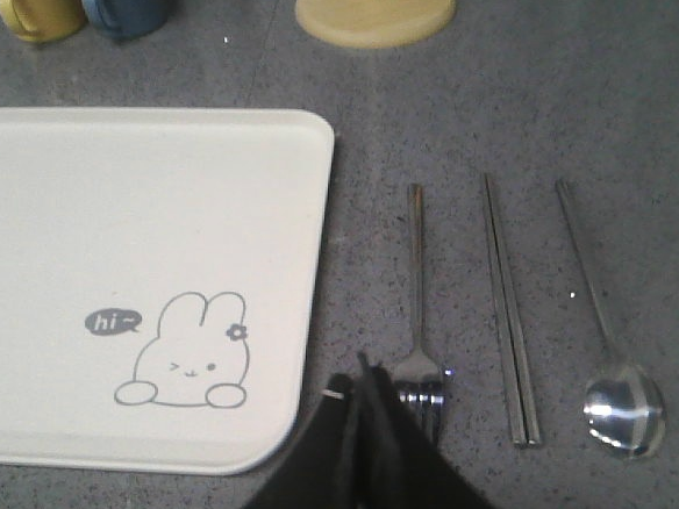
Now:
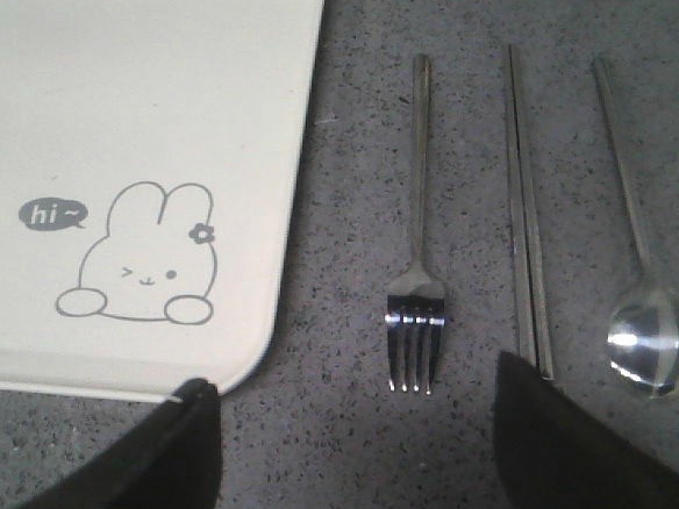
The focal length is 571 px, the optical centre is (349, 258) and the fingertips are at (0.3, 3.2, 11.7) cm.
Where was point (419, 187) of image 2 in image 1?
[417, 287]
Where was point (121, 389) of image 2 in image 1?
[169, 465]
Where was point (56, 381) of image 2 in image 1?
[113, 460]
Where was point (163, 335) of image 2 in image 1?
[204, 417]
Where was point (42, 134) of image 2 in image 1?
[105, 257]
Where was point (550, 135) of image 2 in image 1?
[524, 242]
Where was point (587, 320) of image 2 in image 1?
[567, 393]
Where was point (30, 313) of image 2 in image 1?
[93, 403]
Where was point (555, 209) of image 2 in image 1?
[532, 301]
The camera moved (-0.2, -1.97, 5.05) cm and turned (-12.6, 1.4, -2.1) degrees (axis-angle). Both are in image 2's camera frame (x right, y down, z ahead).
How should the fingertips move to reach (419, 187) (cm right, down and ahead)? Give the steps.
Same point in image 1: (417, 287)
Lens distortion: small
Without the rotation = (417, 287) rotated by (12.6, -1.4, 2.1) degrees = (405, 163)
Disparity in y = 163 - 187 = -24 px
Pixels from centre = 163 - 258 = -95 px
Depth = (focal length * move down - pixels from centre * move ahead) / disparity = (571 * (-1.97) - (-95) * 5.05) / (-24) = (-1124.87 - (-479.75)) / (-24) = -645.12 / (-24) = 26.9 cm
Right of the camera = (x - centre x) * depth / focal length = (419 - 349) * 26.9 / 571 = 3.3 cm
Down from the camera = (y - centre y) * depth / focal length = (187 - 258) * 26.9 / 571 = -3.3 cm
Offset = (right, down, depth) - fingertips = (3.3, -3.3, 26.9) - (0.3, 3.2, 11.7) = (3.0, -6.5, 15.2) cm
Between the fingers? no
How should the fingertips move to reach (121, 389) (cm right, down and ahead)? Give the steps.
Same point in image 1: (169, 465)
Lens distortion: small
Without the rotation = (169, 465) rotated by (12.6, -1.4, 2.1) degrees = (158, 326)
Disparity in y = 326 - 389 = -63 px
Pixels from centre = 326 - 258 = 68 px
Depth = (focal length * move down - pixels from centre * move ahead) / disparity = (571 * (-1.97) - 68 * 5.05) / (-63) = (-1124.87 - 343.4) / (-63) = -1468.27 / (-63) = 23.3 cm
Right of the camera = (x - centre x) * depth / focal length = (121 - 349) * 23.3 / 571 = -9.3 cm
Down from the camera = (y - centre y) * depth / focal length = (389 - 258) * 23.3 / 571 = 5.3 cm
Offset = (right, down, depth) - fingertips = (-9.3, 5.3, 23.3) - (0.3, 3.2, 11.7) = (-9.6, 2.1, 11.6) cm
Between the fingers? no
